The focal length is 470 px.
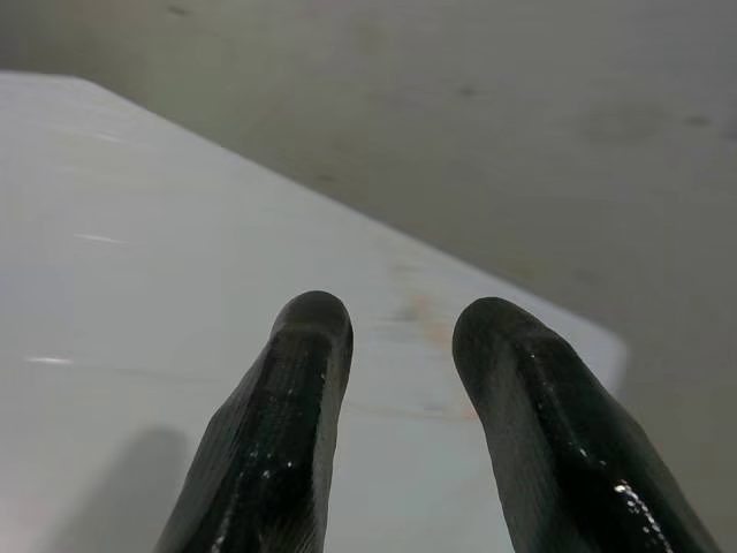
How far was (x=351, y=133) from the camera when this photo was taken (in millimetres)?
809

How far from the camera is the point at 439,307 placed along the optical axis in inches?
11.69

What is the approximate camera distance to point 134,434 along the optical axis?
15.5 centimetres

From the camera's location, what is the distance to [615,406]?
65 mm

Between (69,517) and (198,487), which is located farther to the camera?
(69,517)

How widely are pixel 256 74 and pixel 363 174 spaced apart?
0.888 feet

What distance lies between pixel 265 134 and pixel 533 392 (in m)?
0.877

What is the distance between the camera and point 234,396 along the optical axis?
2.70 inches

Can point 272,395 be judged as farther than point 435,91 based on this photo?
No

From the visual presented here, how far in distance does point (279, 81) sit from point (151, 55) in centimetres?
33.7

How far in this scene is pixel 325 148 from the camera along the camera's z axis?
831 mm

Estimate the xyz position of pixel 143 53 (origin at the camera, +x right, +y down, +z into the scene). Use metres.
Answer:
(-0.481, -0.468, 0.969)

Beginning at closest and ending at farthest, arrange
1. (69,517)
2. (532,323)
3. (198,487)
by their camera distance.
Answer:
(198,487) → (532,323) → (69,517)

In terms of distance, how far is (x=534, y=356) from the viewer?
73 millimetres

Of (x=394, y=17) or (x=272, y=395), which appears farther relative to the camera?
(x=394, y=17)

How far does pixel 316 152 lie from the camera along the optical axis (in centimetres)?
83.8

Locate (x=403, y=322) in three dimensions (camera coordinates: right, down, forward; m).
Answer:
(0.017, 0.025, 0.268)

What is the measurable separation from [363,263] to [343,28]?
0.599 m

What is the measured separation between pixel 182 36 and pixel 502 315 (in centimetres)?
101.9

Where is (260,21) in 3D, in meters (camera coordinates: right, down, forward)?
(-0.198, -0.448, 0.812)

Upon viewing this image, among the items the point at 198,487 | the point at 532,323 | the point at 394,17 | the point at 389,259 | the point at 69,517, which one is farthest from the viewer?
the point at 394,17

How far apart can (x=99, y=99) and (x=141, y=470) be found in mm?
696

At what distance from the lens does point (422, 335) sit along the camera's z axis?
257 millimetres
